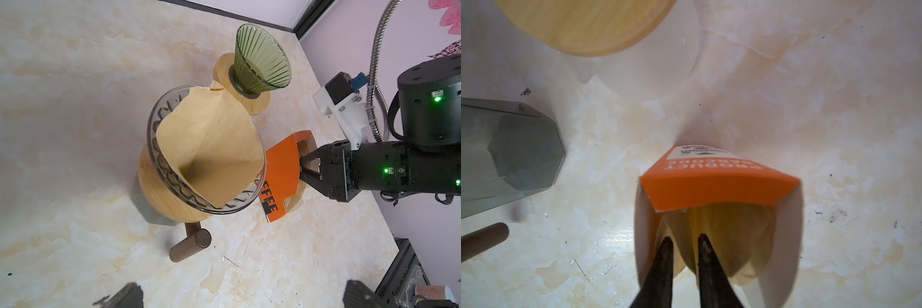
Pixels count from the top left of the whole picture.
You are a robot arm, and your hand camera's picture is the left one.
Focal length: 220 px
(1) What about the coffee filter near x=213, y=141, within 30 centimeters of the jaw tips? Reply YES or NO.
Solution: YES
